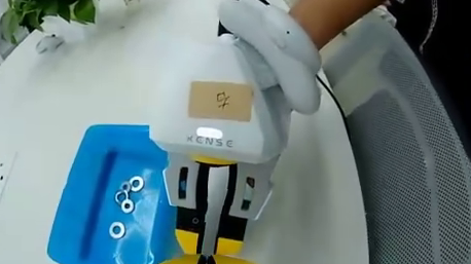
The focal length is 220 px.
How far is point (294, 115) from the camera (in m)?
0.298
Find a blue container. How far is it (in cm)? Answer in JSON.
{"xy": [114, 153], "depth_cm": 27.7}
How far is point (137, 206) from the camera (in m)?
0.240
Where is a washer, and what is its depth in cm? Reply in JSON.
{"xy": [116, 230], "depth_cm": 22.6}
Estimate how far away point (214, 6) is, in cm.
52.4
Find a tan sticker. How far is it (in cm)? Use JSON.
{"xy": [213, 100], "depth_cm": 8.4}
